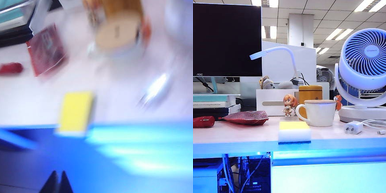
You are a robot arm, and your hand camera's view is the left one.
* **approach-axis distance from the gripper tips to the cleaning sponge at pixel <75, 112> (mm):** 290
